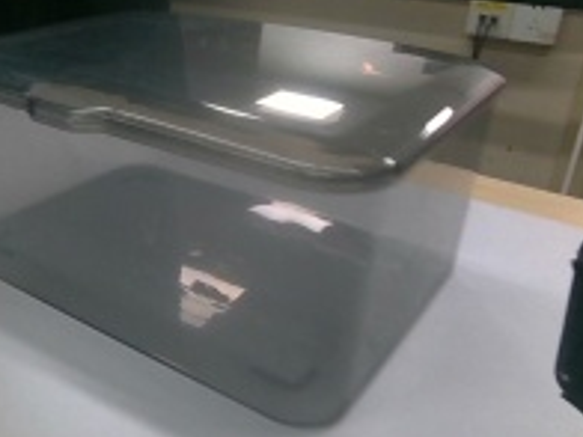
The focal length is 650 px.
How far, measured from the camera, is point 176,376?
0.828 feet

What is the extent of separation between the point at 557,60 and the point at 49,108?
1358 millimetres

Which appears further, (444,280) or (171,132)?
(444,280)

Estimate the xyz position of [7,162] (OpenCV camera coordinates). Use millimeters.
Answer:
(-121, -24, 261)

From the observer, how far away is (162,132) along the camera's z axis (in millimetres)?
212

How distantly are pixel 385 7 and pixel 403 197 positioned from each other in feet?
4.517

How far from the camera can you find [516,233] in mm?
392

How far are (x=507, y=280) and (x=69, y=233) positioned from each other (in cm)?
21.6

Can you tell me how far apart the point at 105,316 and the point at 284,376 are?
0.277ft

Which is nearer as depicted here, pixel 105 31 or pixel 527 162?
pixel 105 31

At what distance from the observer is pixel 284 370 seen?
226 mm

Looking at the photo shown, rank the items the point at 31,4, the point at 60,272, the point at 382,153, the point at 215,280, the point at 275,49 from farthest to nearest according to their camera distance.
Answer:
the point at 31,4, the point at 275,49, the point at 60,272, the point at 215,280, the point at 382,153

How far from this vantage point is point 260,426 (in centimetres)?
23.3

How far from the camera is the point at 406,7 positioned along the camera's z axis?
1.483 m

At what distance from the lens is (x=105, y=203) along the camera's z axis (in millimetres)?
239

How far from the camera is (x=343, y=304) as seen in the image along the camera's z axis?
0.213m

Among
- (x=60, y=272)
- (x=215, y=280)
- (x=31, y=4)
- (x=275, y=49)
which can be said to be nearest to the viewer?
(x=215, y=280)

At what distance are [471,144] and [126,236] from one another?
0.480 feet

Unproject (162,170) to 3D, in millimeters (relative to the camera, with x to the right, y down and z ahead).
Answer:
(-45, -16, 218)

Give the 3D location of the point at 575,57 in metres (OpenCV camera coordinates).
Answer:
(0.556, -0.321, 1.395)

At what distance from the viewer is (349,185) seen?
0.192 meters

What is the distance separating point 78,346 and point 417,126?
15.9 cm
